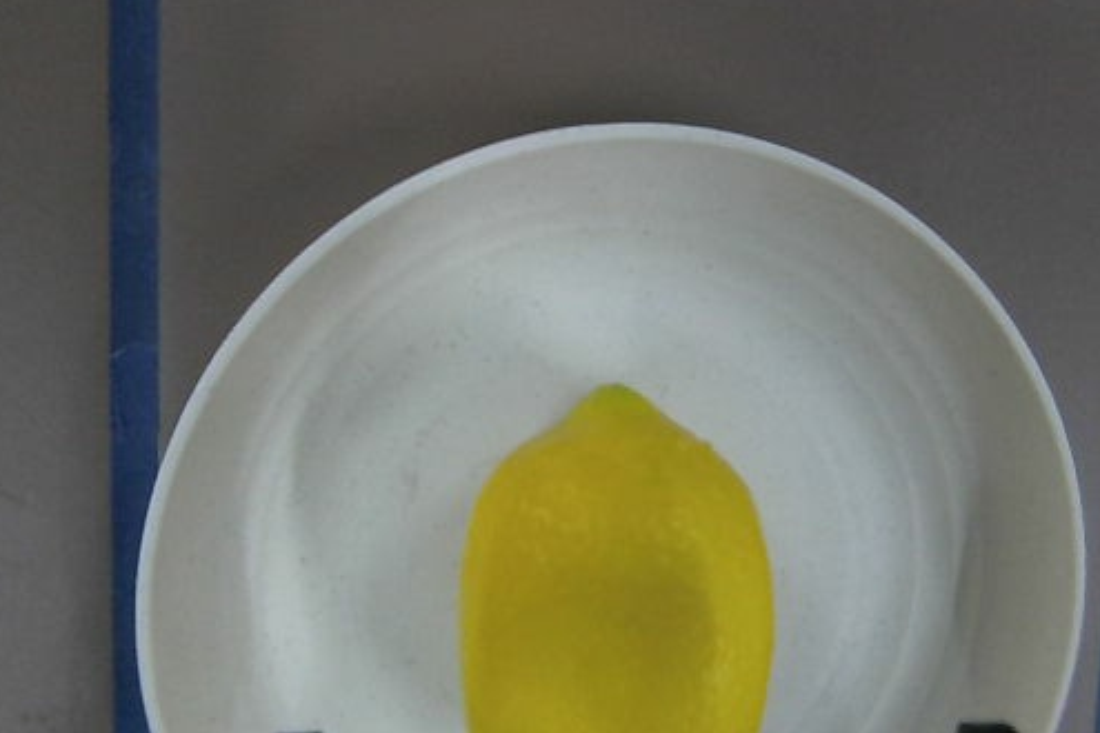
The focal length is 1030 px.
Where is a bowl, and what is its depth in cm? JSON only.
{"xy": [714, 269], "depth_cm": 22.8}
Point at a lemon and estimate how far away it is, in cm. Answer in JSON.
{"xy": [614, 580], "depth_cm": 17.9}
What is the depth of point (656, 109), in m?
0.229
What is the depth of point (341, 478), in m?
0.226
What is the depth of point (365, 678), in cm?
23.2
